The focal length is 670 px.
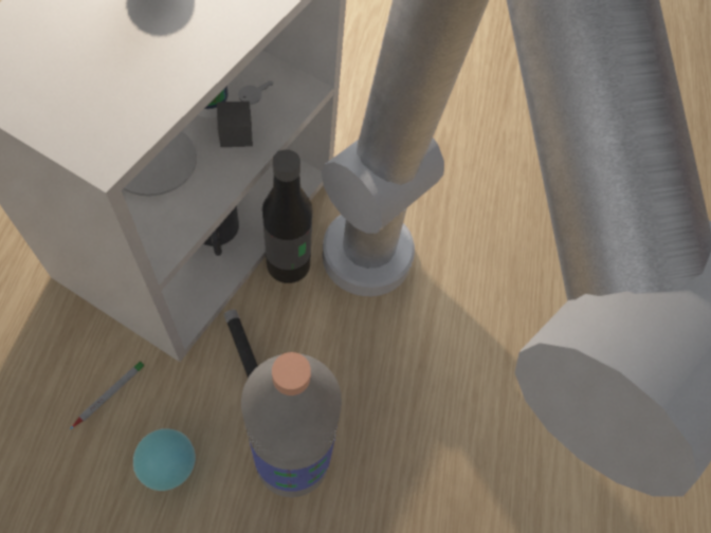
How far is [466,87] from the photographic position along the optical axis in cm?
109.4

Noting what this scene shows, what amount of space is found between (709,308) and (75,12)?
1.845 ft

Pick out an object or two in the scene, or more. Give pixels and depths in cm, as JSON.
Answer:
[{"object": "pen", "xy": [108, 393], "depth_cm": 80.0}, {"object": "bottle", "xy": [287, 221], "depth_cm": 76.9}, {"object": "block", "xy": [234, 124], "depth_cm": 73.0}]

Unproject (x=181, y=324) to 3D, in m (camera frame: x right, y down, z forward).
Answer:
(-0.221, 0.073, 0.845)

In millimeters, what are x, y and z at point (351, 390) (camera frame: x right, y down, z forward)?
(-5, 156, 835)

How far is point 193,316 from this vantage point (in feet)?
2.792

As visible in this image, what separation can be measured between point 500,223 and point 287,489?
0.486 metres

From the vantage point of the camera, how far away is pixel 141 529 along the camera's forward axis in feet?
2.429

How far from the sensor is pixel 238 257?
897 mm

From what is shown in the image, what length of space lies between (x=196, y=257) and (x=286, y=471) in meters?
0.359

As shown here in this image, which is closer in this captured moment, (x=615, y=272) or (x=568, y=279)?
(x=615, y=272)

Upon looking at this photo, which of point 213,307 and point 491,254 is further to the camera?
point 491,254

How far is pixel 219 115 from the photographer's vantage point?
734 millimetres

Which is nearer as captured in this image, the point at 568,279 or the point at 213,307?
the point at 568,279

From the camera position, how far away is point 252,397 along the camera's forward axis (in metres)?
0.564

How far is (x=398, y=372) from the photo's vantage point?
0.851 metres

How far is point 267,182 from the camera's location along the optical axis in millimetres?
958

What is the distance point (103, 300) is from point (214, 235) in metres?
0.155
